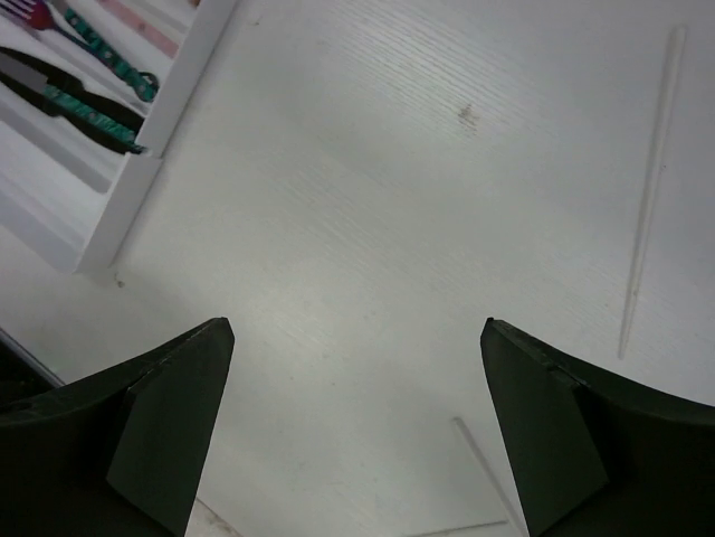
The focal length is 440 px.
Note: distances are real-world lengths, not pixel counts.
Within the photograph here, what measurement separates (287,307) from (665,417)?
34.2 centimetres

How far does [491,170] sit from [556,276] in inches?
3.72

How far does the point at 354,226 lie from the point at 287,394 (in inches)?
6.49

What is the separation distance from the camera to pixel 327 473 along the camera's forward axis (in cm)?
40.0

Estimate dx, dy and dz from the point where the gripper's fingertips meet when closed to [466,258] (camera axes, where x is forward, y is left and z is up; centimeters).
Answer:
(19.7, -8.9, 2.7)

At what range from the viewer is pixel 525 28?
31.5cm

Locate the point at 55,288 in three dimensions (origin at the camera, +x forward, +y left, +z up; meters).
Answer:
(0.453, 0.310, -0.022)

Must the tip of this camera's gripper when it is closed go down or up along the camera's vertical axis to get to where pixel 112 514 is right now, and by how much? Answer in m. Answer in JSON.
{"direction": "down", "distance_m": 0.024}

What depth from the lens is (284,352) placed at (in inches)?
15.60

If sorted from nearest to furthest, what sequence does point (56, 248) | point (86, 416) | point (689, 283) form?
point (86, 416) → point (689, 283) → point (56, 248)

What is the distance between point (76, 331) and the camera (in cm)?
45.3

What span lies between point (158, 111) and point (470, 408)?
357mm

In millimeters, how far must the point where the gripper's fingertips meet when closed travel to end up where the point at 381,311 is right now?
221

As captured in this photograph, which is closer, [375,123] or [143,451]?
[143,451]

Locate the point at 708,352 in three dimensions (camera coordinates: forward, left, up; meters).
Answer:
(0.312, -0.254, -0.062)

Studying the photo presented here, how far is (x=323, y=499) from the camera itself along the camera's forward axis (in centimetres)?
40.5

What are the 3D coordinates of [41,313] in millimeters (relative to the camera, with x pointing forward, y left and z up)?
(461, 330, -50)

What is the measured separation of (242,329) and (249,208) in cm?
11.0

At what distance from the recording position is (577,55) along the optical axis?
1.014ft

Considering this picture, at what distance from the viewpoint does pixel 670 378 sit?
0.32 meters

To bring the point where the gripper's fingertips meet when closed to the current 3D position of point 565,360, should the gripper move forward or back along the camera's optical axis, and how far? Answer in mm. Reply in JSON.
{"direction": "back", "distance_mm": 49}

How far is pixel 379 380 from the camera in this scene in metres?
0.38

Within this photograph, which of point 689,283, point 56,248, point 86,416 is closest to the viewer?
point 86,416

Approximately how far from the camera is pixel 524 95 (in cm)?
32.1

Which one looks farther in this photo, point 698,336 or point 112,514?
point 698,336

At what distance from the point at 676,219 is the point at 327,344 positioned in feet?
0.92
